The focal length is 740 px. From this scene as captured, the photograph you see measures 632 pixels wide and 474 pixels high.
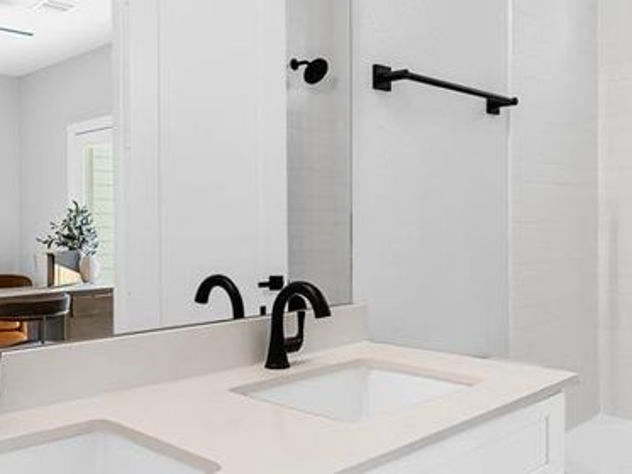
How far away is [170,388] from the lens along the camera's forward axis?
51.4 inches

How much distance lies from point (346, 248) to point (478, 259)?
25.7 inches

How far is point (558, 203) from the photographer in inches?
108

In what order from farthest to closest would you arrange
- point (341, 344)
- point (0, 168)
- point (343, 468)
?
point (341, 344), point (0, 168), point (343, 468)

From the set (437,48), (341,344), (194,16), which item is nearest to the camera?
(194,16)

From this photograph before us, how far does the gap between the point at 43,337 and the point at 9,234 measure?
0.58 feet

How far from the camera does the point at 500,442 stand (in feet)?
4.09

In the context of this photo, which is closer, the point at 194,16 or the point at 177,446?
the point at 177,446

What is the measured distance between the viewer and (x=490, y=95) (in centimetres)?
221

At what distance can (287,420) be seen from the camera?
43.1 inches

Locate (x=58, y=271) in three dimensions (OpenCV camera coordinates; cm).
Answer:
(-43, 6, 123)

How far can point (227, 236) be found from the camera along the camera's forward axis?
1.53 metres

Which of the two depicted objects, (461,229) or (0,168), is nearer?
(0,168)

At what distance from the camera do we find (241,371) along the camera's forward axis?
1.47 meters

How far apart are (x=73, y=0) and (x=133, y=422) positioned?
2.33 feet

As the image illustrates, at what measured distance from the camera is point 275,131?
1613 millimetres

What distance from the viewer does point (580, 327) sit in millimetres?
2886

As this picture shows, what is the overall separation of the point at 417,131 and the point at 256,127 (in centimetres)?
59

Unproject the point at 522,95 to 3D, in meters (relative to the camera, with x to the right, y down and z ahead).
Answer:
(0.69, -0.48, 2.51)

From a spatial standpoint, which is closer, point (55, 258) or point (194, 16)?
point (55, 258)

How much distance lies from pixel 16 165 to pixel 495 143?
1597 mm

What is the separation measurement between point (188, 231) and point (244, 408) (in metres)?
0.42

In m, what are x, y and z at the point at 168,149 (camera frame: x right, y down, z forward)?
(-0.28, -0.17, 1.42)
